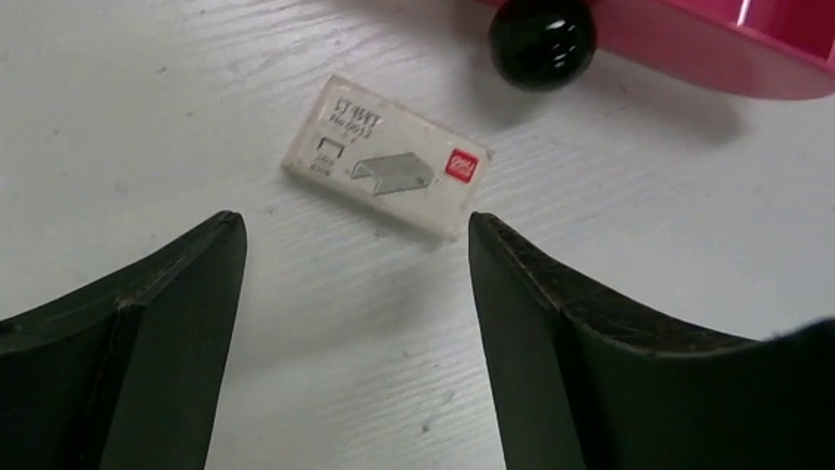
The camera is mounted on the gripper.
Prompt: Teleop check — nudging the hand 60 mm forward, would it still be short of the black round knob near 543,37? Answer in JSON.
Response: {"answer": false}

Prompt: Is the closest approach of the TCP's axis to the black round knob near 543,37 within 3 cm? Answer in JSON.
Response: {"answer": false}

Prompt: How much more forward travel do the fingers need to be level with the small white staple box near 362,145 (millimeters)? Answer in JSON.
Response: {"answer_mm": 30}

